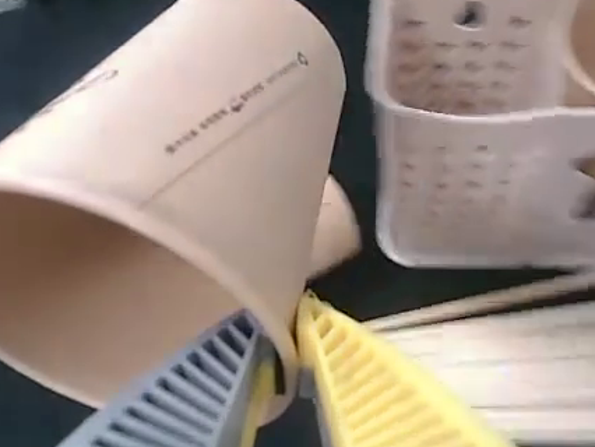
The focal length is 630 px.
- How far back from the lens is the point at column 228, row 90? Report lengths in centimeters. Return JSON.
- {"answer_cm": 13.0}
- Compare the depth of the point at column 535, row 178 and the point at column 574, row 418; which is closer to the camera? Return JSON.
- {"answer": "point at column 535, row 178"}
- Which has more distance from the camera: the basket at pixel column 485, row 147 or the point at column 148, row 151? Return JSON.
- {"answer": "basket at pixel column 485, row 147"}
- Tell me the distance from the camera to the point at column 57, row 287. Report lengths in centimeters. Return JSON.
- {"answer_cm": 16.2}
